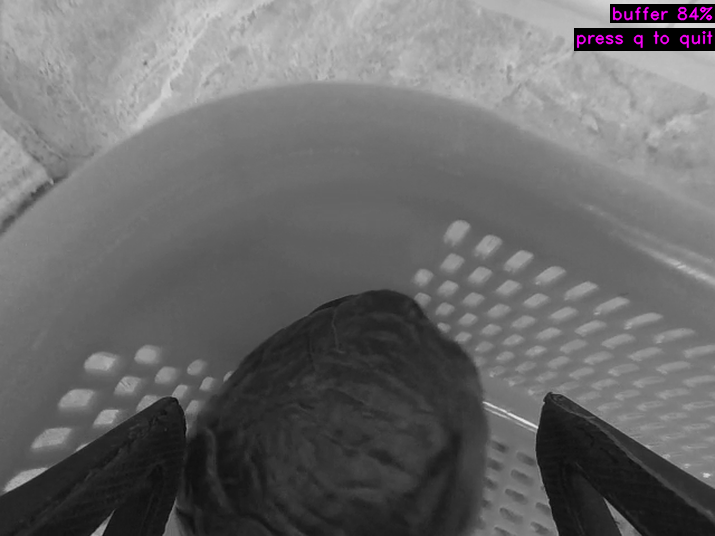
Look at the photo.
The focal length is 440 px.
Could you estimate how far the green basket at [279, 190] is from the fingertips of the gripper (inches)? 2.0 inches, roughly.
